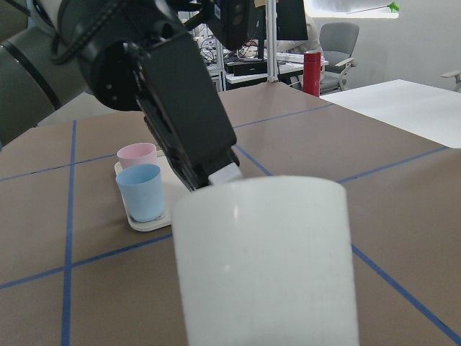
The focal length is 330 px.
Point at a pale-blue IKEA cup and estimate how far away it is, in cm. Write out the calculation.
Position in the image: (148, 209)
Edges: (136, 165), (144, 221)
Size in the image = √((144 − 136)² + (221 − 165)²) = 57 px
Physical size ≈ 10.6 cm
Depth = focal length × physical size / size in the image = 330 × 10.6 / 57 = 61.4 cm
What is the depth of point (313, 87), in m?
1.292
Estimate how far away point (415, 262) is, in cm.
45.3
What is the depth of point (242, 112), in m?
1.082
